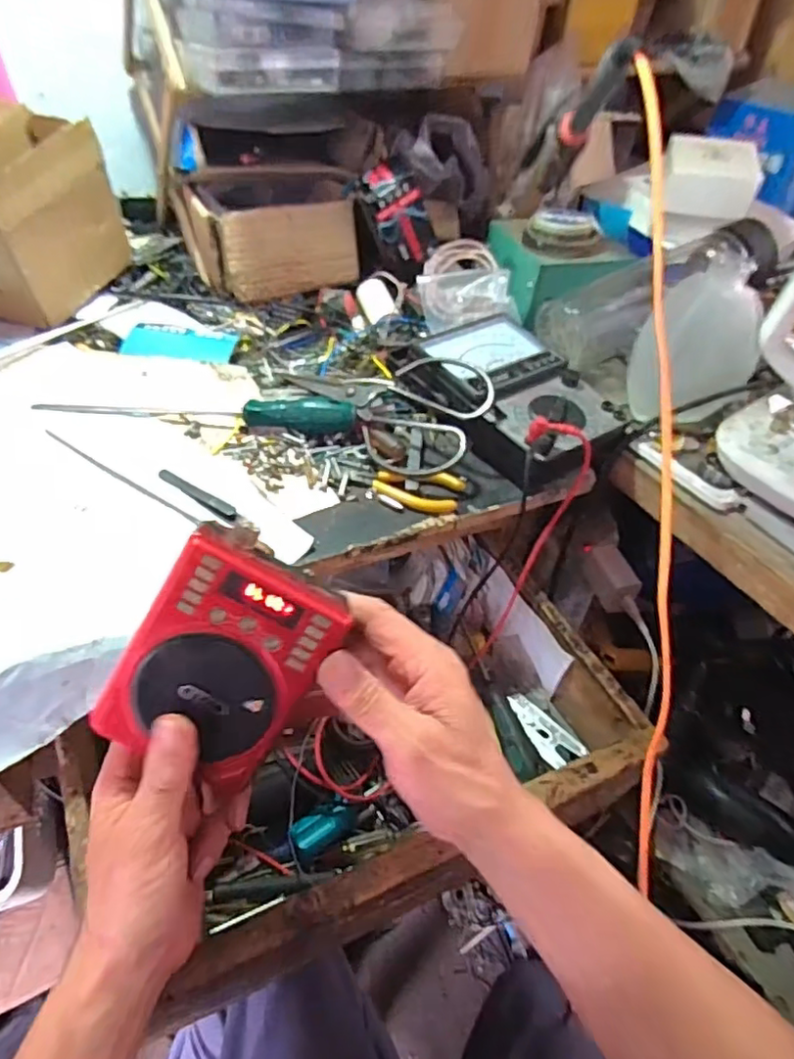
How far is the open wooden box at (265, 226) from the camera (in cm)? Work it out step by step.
Edge pixels: (181, 234), (355, 234)
Physical size across the line of sight: about 19.2 cm
Apparent size = 355 - 181 = 174 px
Focal length: about 620 px
Depth = focal length * physical size / apparent size = 620 * 19.2 / 174 = 68.4 cm
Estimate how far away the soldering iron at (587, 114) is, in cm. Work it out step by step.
Edge pixels: (635, 36), (541, 190)
Physical size across the line of sight: about 15.8 cm
Apparent size = sqrt((635 - 541)^2 + (190 - 36)^2) = 180 px
Depth = focal length * physical size / apparent size = 620 * 15.8 / 180 = 54.4 cm
